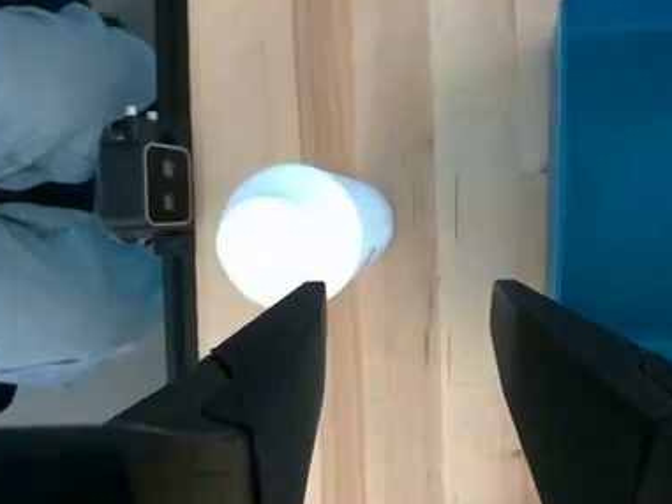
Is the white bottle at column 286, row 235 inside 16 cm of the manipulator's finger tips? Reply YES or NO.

YES

